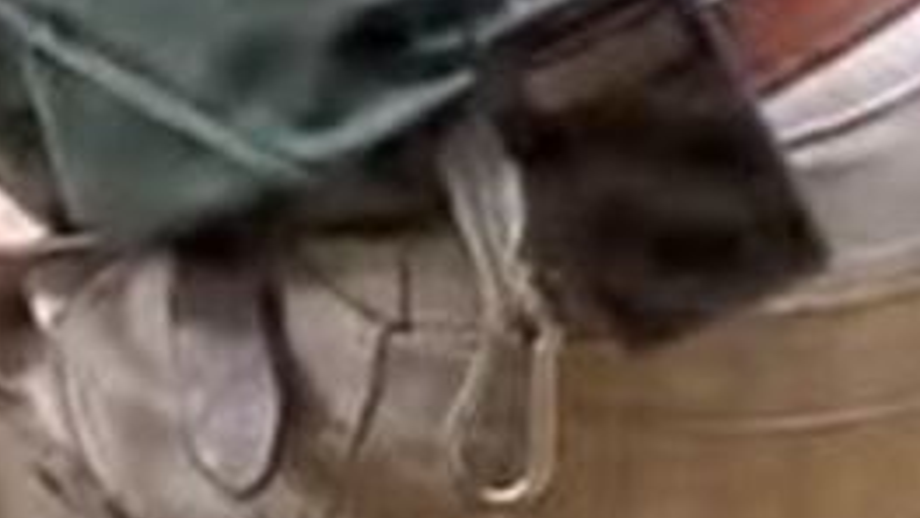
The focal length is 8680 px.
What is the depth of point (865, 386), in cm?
320.8
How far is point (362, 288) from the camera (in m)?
3.246
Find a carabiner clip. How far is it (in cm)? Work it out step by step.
Position in the image: (498, 323)
Edges: (480, 117), (515, 505)
Apparent size = sqrt((515 - 480)**2 + (505 - 117)**2) = 390 px
True size ~ 14.4 cm
Distance from the camera = focal length * true size / apparent size = 8680 * 14.4 / 390 = 320.5 cm
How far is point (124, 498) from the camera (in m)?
3.337
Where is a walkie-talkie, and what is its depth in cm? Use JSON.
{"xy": [606, 96], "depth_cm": 310.0}
